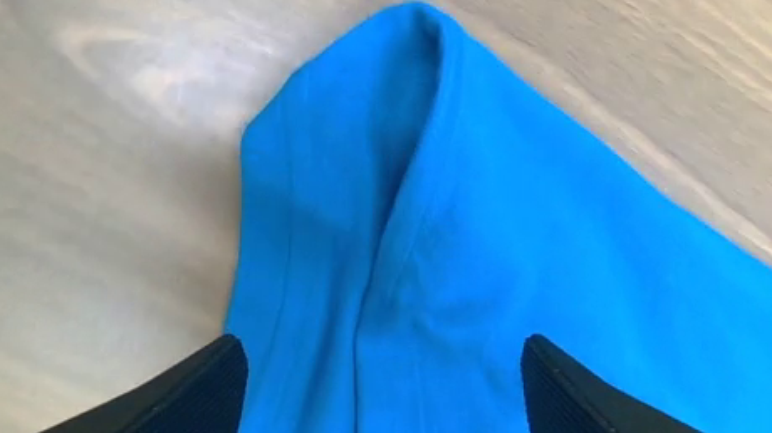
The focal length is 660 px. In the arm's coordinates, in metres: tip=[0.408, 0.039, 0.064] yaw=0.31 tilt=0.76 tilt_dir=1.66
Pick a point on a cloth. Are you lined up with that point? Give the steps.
Cloth: at (433, 219)
Where the gripper would land, going straight down: (353, 298)
Gap right in the picture ≈ 0.024 m
Gap up in the picture ≈ 0.024 m
Picture right, in the arm's axes = (cos(yaw), sin(yaw)) = (cos(0.31), sin(0.31)) = (0.952, 0.305)
Picture up, in the arm's axes = (-sin(yaw), cos(yaw)) = (-0.305, 0.952)
Move = gap right * picture right + gap up * picture up = 0.024 * (0.952, 0.305) + 0.024 * (-0.305, 0.952) = (0.016, 0.030) m
Target = tip + move = (0.408, 0.039) + (0.016, 0.030) = (0.424, 0.069) m
Length of the move = sqrt(0.016^2 + 0.030^2) = 0.034 m
Lined up (within 0.02 m)? 0.034 >= 0.02, so no
